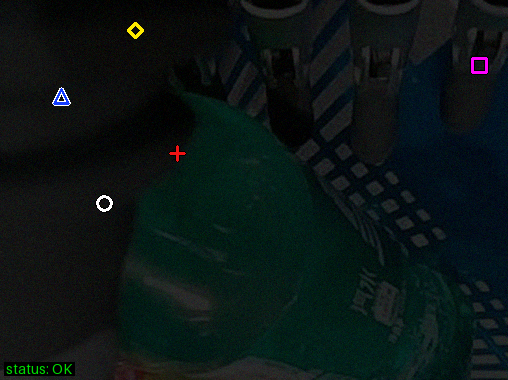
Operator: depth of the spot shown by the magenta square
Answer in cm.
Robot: 14.5 centimetres.
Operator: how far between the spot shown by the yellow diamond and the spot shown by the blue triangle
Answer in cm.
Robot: 0.8 centimetres.
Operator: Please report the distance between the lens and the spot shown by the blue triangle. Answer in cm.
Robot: 4.6 centimetres.
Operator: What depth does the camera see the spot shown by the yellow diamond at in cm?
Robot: 4.8 centimetres.
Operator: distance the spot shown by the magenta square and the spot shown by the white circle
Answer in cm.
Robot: 12.0 centimetres.
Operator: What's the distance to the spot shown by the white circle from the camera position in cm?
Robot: 5.2 centimetres.
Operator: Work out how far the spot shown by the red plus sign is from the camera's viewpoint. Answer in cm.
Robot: 5.7 centimetres.
